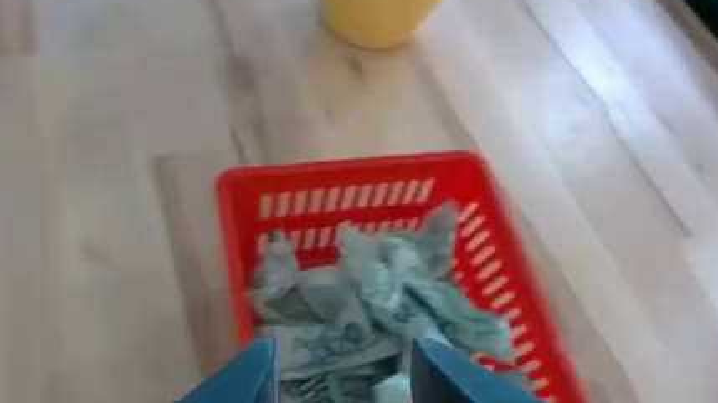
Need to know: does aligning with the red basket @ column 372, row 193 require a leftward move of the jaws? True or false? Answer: False
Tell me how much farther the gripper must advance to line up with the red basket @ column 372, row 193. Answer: 0.131 metres
